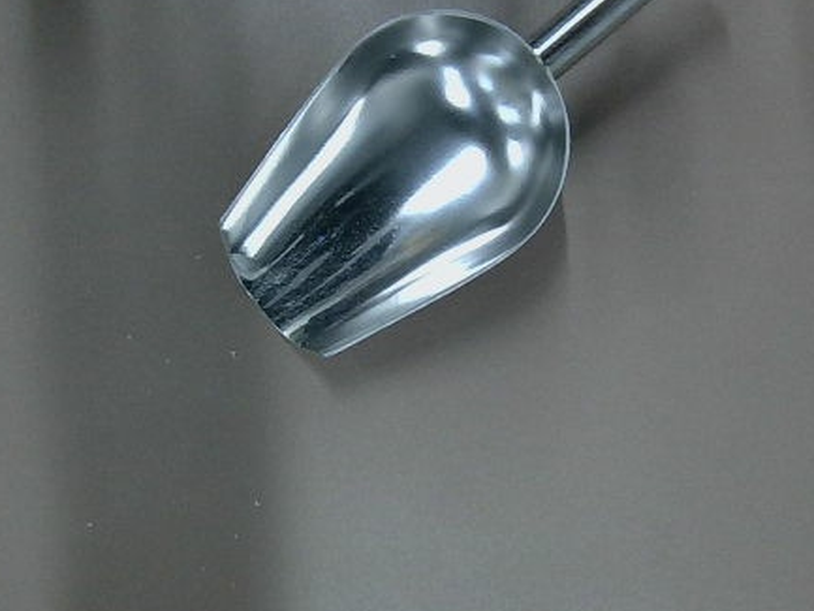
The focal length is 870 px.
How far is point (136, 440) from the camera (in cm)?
36.0
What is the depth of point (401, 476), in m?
0.359
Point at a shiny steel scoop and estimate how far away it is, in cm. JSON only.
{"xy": [420, 164], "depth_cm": 33.3}
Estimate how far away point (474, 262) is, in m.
0.327
